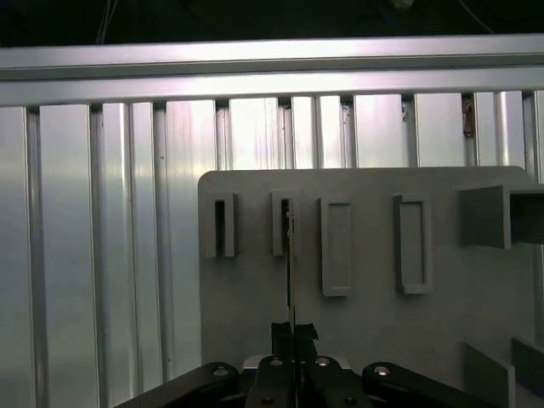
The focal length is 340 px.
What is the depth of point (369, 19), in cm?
105.7
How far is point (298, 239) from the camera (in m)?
0.200
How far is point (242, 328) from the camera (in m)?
0.203
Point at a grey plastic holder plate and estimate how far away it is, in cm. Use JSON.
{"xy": [380, 303], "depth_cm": 20.4}
